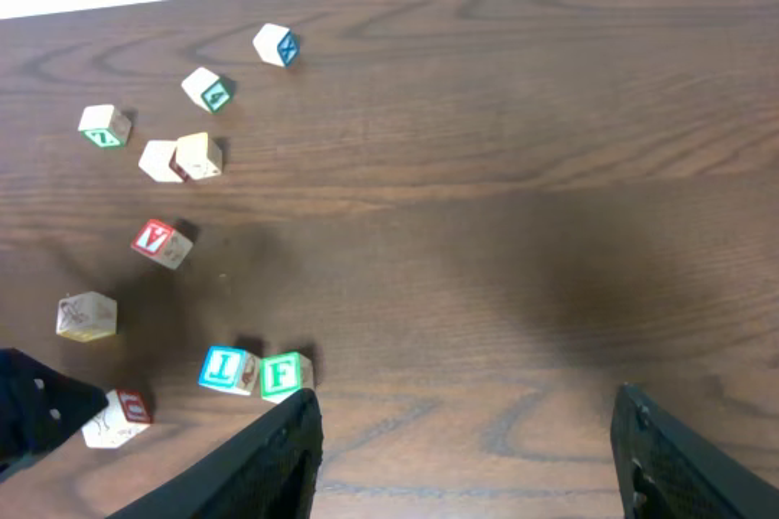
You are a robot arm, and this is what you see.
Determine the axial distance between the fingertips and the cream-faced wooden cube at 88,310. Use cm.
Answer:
Around 25.6 cm.
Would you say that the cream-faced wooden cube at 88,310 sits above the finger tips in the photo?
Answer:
Yes.
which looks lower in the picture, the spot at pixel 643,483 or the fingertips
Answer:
The spot at pixel 643,483.
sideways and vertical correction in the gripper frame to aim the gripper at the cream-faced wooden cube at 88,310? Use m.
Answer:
Left 0.307 m, down 0.128 m.
